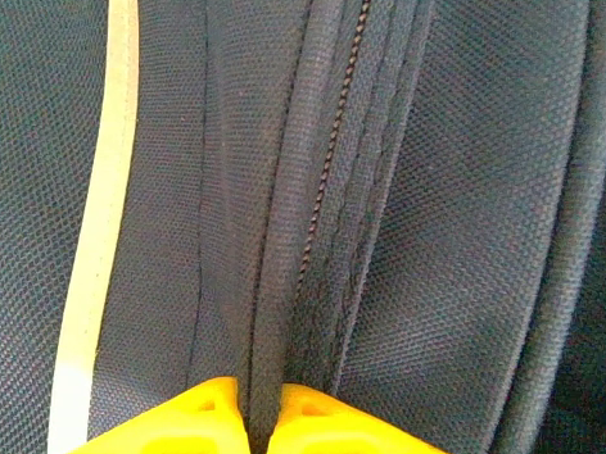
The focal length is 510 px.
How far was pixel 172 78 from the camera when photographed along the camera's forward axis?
4.45 inches

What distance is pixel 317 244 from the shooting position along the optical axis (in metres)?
0.07

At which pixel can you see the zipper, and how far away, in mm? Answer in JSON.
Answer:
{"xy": [333, 171], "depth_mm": 73}

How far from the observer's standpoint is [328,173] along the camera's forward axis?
73 mm

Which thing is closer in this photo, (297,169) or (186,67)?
(297,169)

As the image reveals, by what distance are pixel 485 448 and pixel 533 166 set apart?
0.04m

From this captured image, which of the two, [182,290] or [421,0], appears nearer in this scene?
[421,0]

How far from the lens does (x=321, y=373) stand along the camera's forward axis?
3.23 inches

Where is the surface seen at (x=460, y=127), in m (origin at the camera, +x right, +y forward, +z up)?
(0.025, 0.085, 0.016)

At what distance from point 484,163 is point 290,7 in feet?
0.13

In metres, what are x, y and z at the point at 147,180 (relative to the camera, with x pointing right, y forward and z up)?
(-0.036, 0.114, 0.011)

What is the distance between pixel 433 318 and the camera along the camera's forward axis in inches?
3.21

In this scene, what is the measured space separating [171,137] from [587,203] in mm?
81

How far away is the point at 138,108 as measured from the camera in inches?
4.60

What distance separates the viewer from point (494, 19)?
0.08m

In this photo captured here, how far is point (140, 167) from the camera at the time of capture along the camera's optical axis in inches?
4.53

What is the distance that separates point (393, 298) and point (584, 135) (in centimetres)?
3.8

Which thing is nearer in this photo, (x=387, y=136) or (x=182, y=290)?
(x=387, y=136)
